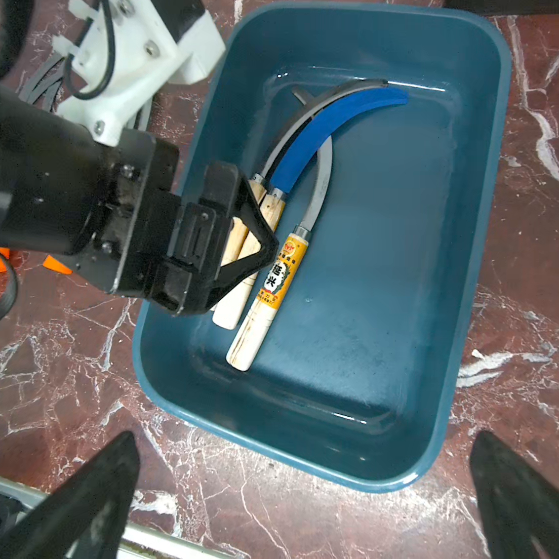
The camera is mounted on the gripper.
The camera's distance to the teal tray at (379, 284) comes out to 0.313 m.
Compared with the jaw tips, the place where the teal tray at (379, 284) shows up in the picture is higher.
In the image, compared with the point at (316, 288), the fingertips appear lower.
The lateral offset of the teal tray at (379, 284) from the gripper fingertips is 0.071 m to the right.
